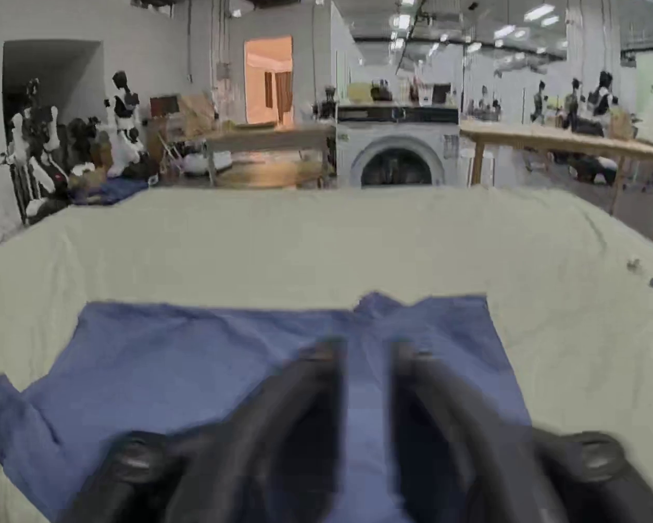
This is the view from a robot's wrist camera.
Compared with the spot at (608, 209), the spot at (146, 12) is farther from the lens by 1.49 meters.
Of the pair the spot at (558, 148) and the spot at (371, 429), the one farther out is the spot at (558, 148).
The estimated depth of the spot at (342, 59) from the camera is 6.03 meters.
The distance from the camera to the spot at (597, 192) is 2.47 meters.
